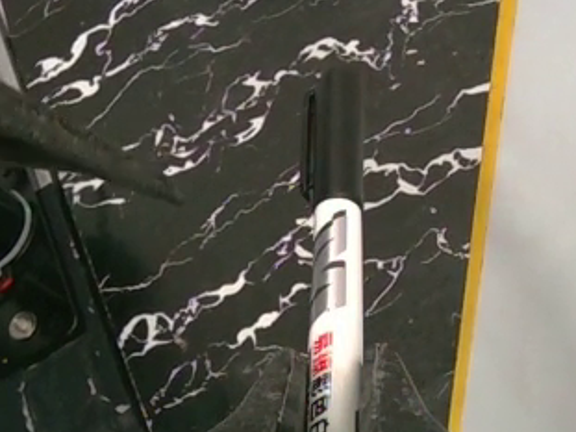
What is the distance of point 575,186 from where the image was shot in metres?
0.282

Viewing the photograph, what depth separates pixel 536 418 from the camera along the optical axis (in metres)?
0.336

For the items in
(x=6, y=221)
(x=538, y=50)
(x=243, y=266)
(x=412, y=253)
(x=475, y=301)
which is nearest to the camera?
(x=538, y=50)

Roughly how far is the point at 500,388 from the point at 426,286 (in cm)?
11.4

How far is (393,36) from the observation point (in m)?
0.546

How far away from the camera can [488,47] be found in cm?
51.5

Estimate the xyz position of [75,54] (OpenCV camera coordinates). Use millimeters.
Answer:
(-161, -122, 649)

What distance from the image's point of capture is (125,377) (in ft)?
1.633

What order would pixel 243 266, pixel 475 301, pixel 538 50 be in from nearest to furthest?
pixel 538 50, pixel 475 301, pixel 243 266

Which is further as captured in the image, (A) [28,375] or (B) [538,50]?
(A) [28,375]

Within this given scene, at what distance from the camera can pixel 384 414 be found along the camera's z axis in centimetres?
10.4

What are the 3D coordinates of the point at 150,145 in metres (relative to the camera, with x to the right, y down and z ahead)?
(-0.093, -0.048, 0.577)

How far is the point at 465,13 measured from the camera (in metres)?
0.534

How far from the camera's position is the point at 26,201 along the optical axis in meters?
0.567

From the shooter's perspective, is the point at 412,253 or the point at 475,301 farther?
the point at 412,253

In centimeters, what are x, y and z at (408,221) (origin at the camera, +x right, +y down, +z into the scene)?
(7.3, 0.4, 47.5)

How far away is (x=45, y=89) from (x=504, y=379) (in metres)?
0.443

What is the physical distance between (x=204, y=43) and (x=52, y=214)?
0.163 m

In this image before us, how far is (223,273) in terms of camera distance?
505 mm

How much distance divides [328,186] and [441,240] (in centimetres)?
30.3

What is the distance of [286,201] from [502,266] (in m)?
0.216

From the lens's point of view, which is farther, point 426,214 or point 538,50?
point 426,214

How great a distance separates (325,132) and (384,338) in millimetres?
283
